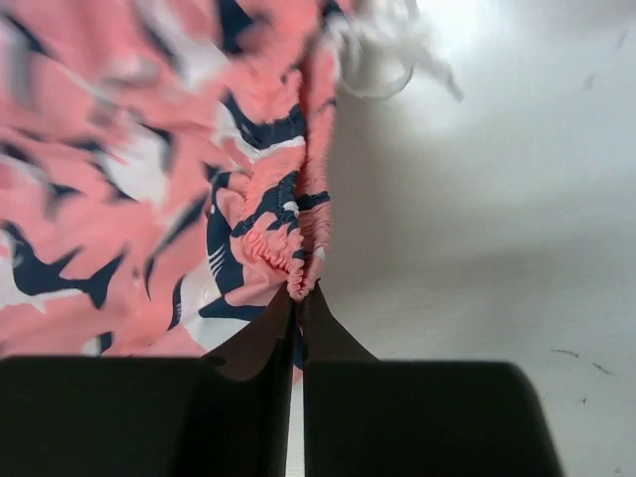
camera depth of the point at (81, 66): 32 cm.
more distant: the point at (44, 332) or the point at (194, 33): The point at (44, 332).
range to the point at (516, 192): 25 cm.
